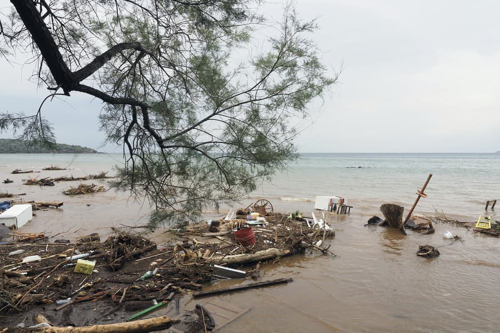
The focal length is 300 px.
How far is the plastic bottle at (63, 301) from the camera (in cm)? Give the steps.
Endpoints: (55, 303), (70, 299)
Actual size ~ 22.8 cm
Apparent size = sqrt((70 - 55)**2 + (303 - 299)**2) = 16 px
Depth = focal length * actual size / apparent size = 300 * 22.8 / 16 = 427.5 cm
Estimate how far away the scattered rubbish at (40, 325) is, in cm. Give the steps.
Endpoints: (28, 327), (50, 325)
Actual size ~ 26.5 cm
Apparent size = sqrt((50 - 28)**2 + (327 - 325)**2) = 22 px
Depth = focal length * actual size / apparent size = 300 * 26.5 / 22 = 361.4 cm
